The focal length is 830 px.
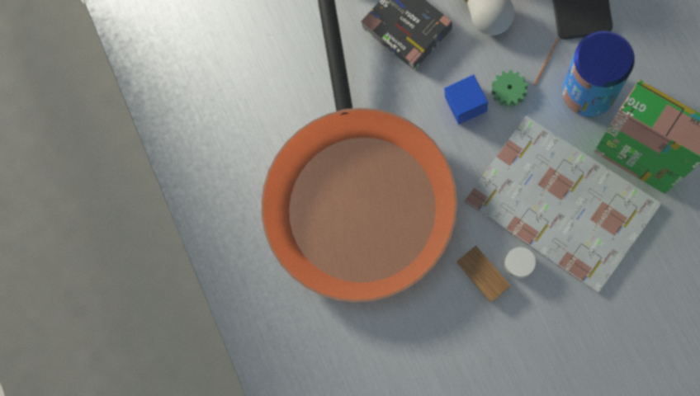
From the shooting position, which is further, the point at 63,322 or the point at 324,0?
the point at 324,0

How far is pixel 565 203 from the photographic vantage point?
101.4 cm

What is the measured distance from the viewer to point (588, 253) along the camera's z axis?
99.8 centimetres

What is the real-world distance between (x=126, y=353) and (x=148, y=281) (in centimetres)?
22.2

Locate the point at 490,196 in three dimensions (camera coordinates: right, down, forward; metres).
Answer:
(0.173, -0.002, 1.027)

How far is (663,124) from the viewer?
2.789ft

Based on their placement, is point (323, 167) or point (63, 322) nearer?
point (63, 322)

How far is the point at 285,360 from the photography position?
3.385 ft

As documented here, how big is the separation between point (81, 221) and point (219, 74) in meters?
0.265

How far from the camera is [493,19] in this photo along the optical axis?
103.1cm

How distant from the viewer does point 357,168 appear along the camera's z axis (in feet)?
3.486

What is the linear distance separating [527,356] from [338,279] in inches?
9.70

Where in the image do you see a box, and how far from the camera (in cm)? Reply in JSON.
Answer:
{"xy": [653, 138], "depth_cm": 87.1}

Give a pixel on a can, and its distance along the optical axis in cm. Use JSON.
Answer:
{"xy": [598, 73], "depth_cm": 92.5}

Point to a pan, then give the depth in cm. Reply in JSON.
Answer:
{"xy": [357, 195], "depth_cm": 105.6}

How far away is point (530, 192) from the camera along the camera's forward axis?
3.353 ft

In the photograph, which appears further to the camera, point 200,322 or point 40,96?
point 200,322

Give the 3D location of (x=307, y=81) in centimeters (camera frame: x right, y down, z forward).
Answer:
(-5.6, -15.4, 109.9)

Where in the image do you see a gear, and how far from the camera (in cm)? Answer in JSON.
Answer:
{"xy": [511, 93], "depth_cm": 104.3}

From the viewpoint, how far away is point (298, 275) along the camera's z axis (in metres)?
1.009

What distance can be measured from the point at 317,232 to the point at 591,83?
1.231 feet
